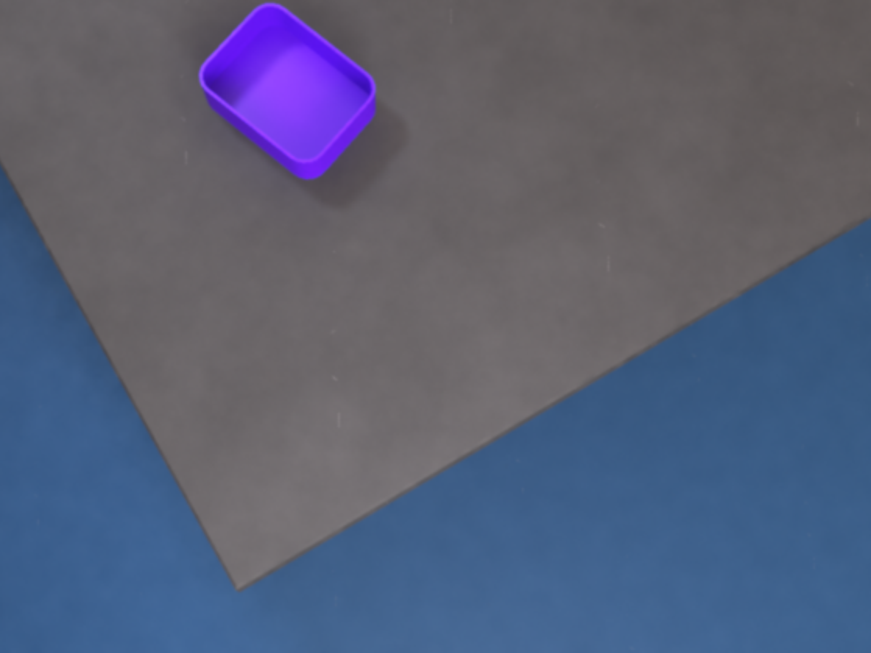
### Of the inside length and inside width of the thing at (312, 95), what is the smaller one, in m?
0.075 m

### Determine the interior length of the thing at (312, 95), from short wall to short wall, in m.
0.099 m

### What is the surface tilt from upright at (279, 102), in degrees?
90°

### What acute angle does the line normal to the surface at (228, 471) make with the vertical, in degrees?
0°

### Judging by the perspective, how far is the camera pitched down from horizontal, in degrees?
77°

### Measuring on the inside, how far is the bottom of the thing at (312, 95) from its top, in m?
0.032 m

